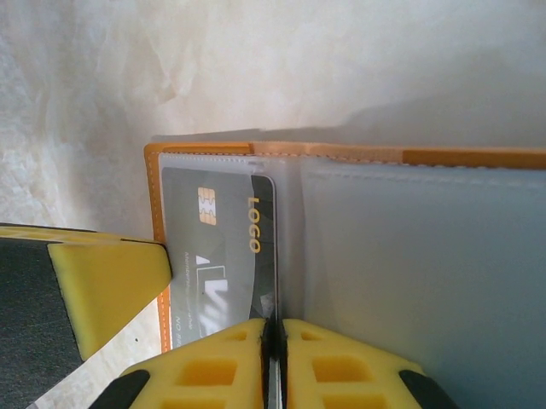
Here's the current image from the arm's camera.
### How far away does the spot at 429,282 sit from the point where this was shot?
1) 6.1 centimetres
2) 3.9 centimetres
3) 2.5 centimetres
1

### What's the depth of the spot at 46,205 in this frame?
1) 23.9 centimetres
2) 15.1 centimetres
1

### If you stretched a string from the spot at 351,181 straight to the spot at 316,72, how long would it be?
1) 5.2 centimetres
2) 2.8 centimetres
2

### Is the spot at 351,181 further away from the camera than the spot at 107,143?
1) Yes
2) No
2

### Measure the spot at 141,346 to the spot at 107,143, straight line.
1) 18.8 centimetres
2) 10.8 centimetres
2

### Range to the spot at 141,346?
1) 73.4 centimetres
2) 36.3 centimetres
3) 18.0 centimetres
3

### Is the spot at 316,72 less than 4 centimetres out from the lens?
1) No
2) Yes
1

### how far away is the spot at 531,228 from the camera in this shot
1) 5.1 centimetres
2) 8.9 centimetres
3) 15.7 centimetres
1

